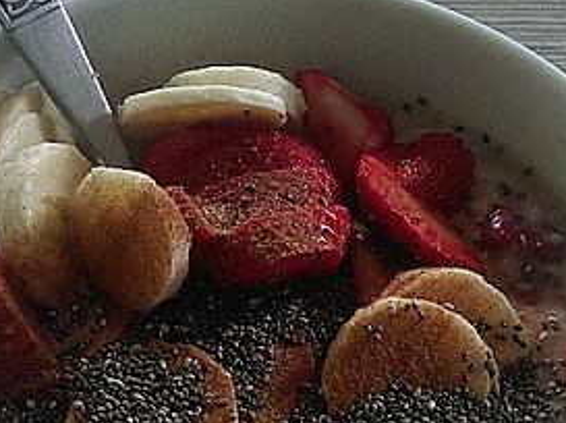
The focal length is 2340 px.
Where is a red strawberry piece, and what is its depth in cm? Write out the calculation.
Position in the image: (229, 156)
Edge pixels: (142, 160), (322, 156)
Apparent span = sqrt((322 - 142)**2 + (160 - 156)**2) = 180 px
Real span ~ 3.0 cm
Distance from the camera = focal length * real span / apparent span = 2340 * 3.0 / 180 = 39.0 cm
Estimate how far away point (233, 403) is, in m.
0.368
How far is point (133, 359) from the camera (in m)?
0.373
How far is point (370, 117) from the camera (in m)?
0.404
